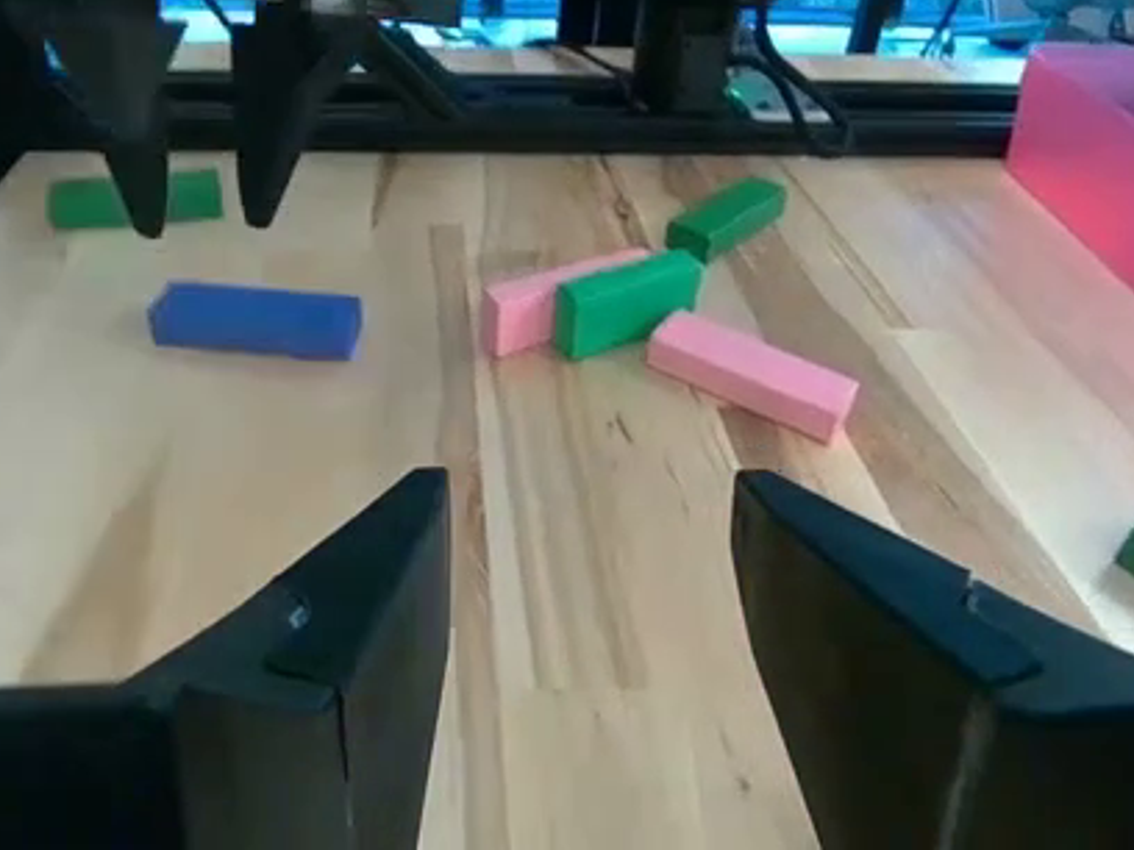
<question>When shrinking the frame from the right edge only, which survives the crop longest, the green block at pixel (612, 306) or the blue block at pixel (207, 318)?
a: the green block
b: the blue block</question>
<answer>b: the blue block</answer>
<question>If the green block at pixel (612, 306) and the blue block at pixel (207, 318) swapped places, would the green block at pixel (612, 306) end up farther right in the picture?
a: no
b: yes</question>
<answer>a: no</answer>
